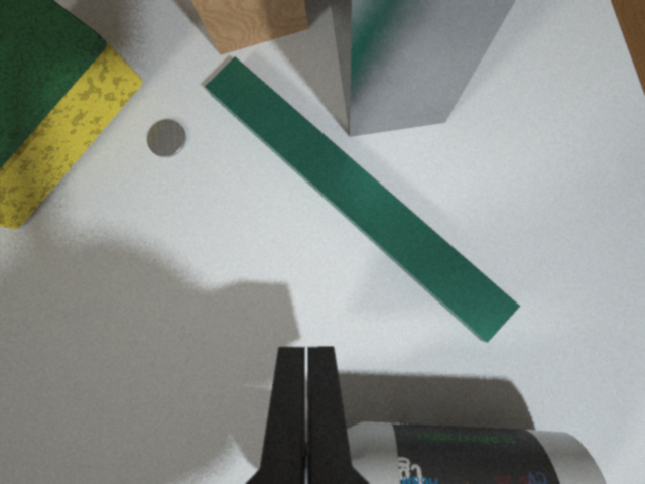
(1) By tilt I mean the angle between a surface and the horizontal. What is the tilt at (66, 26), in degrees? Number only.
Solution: 0
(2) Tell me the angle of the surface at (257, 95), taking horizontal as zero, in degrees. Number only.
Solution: 0
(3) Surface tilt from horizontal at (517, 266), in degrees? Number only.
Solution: 0
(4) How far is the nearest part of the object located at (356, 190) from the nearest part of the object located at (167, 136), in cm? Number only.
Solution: 2.2
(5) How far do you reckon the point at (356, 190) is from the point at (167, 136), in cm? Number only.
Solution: 10.2
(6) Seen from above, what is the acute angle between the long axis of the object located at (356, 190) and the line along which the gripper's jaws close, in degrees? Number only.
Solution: 44
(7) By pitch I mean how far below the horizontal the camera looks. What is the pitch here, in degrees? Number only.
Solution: 81
